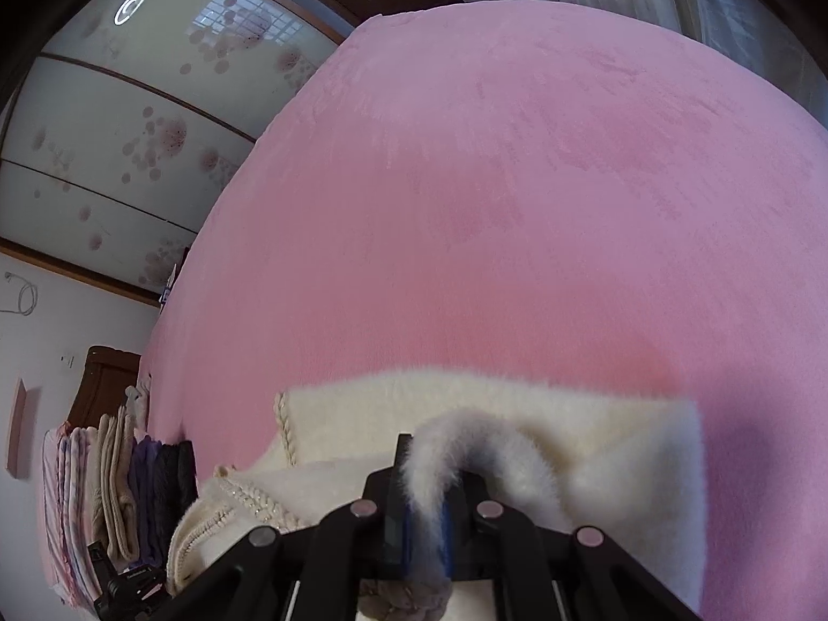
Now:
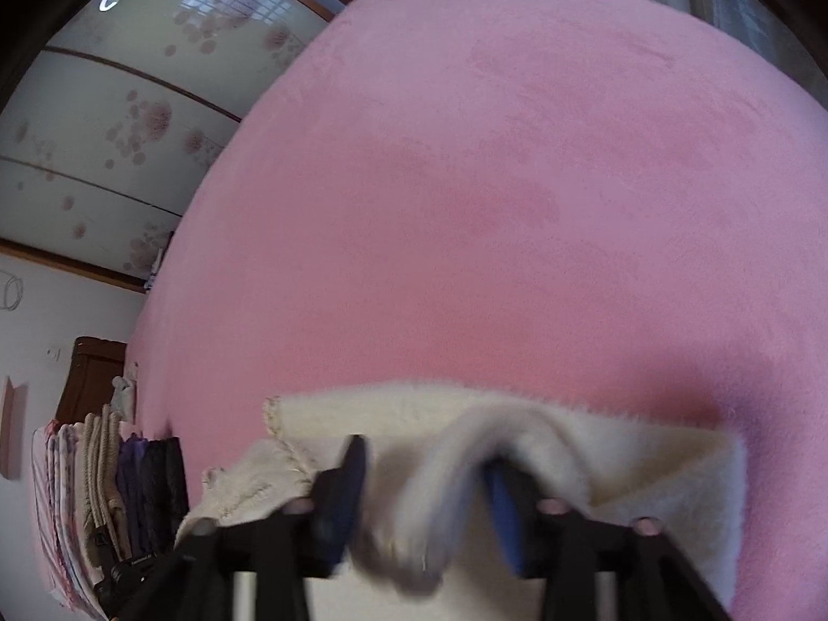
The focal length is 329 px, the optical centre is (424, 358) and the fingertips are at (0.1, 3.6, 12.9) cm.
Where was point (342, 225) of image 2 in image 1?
[345, 239]
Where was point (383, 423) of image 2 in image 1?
[375, 404]
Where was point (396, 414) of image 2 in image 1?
[386, 394]
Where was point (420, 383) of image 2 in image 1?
[409, 369]
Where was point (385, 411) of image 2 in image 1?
[377, 393]
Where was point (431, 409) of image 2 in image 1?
[415, 388]
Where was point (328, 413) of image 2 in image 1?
[330, 400]
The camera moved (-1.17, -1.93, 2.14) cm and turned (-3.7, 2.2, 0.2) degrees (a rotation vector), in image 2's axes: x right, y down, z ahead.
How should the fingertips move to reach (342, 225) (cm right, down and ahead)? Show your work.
Same point in image 1: (345, 239)
Lens distortion: too large to triangulate
Depth by eye: about 24.1 cm
Right of the camera: about -6.5 cm
Down from the camera: about -10.6 cm
From the fingertips = (right, down, depth) - fingertips = (-6.5, -10.6, 24.1) - (0.1, 3.6, 12.9) = (-6.6, -14.2, 11.2) cm
Would the fingertips close on that exact spot? no
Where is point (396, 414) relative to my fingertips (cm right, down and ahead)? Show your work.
Same point in image 1: (386, 394)
Lens distortion: small
Without the rotation = (386, 394) rotated by (3.7, -2.2, -0.2) degrees = (373, 373)
Parallax in y = 373 - 414 = -41 px
Pixels from centre = 373 - 358 = 15 px
Depth = (focal length * move down - pixels from centre * move ahead) / parallax = (329 * (-1.93) - 15 * 2.14) / (-41) = (-634.97 - 32.1) / (-41) = -667.07 / (-41) = 16.3 cm
Right of the camera = (x - centre x) * depth / focal length = (396 - 424) * 16.3 / 329 = -1.4 cm
Down from the camera = (y - centre y) * depth / focal length = (414 - 358) * 16.3 / 329 = 2.8 cm
From the fingertips = (right, down, depth) - fingertips = (-1.4, 2.8, 16.3) - (0.1, 3.6, 12.9) = (-1.5, -0.8, 3.4) cm
Would the fingertips close on that exact spot? no
